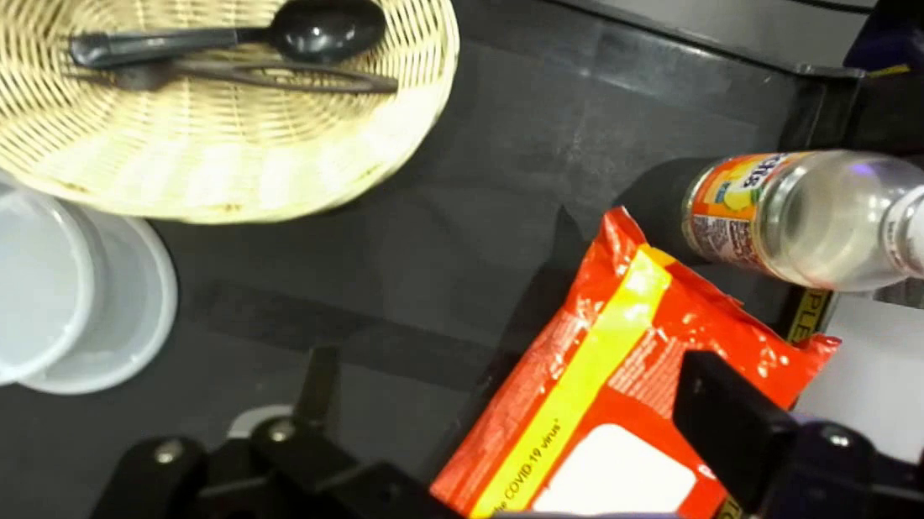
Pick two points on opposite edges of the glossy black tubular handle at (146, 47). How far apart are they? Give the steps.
Actual span ≈ 8.3 cm
Edges: (69, 51), (237, 44)
Apparent span = sqrt((237 - 69)^2 + (51 - 44)^2) = 168 px
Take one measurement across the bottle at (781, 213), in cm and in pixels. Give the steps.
Actual span ≈ 5.9 cm
Edges: (781, 153), (781, 278)
Apparent span = 278 - 153 = 125 px
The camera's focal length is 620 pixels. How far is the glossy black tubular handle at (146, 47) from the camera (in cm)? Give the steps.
Depth = focal length * actual span / apparent span = 620 * 8.3 / 168 = 30.6 cm
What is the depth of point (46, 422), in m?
0.353
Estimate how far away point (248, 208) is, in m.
0.285
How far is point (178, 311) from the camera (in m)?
0.346
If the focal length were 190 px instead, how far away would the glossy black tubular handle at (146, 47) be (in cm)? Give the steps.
Depth = focal length * actual span / apparent span = 190 * 8.3 / 168 = 9.4 cm
